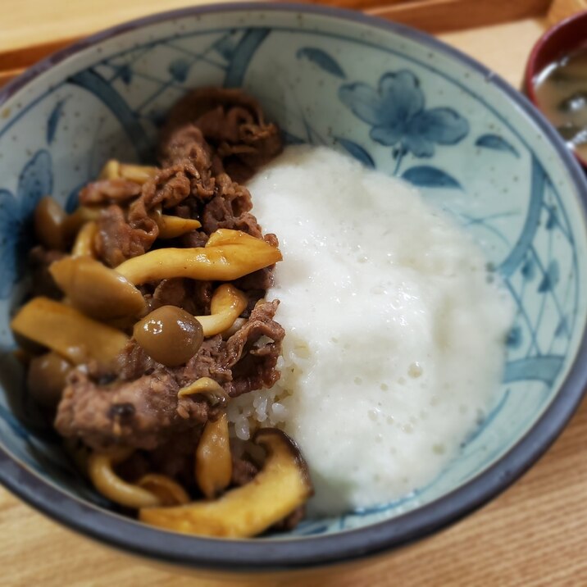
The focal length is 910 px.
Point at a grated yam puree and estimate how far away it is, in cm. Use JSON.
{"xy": [372, 329], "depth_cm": 29.1}
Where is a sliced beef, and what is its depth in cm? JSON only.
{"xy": [160, 386], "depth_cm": 25.0}
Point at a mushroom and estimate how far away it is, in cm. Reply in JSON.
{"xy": [245, 498], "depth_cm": 25.3}
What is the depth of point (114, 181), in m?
0.315
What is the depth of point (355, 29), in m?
0.336
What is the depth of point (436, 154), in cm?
33.9
